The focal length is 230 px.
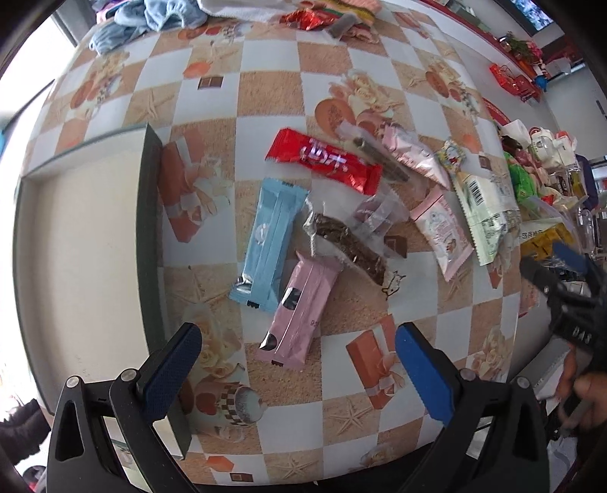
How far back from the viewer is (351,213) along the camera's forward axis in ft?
0.601

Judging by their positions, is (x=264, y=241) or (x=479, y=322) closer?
(x=264, y=241)

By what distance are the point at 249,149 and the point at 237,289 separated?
4.49 inches

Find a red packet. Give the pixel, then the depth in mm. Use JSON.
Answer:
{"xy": [326, 161], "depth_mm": 172}

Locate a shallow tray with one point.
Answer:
(83,242)

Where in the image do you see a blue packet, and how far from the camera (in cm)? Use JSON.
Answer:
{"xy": [267, 242], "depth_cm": 16.7}

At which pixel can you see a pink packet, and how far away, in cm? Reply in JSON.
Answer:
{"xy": [300, 315], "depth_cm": 17.2}

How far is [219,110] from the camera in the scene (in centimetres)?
17.2

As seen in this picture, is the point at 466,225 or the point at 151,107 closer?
the point at 151,107

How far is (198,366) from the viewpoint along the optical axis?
0.551 ft

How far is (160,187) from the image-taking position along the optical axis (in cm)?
16.5

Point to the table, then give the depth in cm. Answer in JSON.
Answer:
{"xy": [265, 94], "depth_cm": 17.8}

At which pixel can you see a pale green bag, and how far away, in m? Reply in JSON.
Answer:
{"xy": [484, 216], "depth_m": 0.183}

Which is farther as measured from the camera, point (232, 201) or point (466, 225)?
point (466, 225)

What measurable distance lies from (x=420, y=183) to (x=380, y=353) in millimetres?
165

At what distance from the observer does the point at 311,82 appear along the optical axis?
0.607 ft

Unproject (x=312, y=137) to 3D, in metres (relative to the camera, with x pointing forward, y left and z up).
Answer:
(0.174, -0.012, 0.099)

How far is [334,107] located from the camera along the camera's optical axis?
188mm

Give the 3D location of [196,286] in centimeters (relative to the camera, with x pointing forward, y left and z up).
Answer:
(16.9, 7.9, -2.2)

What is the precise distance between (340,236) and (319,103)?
0.433 feet

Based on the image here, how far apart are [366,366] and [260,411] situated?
104 millimetres

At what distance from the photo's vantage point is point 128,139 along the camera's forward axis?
0.157m

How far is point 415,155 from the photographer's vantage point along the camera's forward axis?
0.577 feet
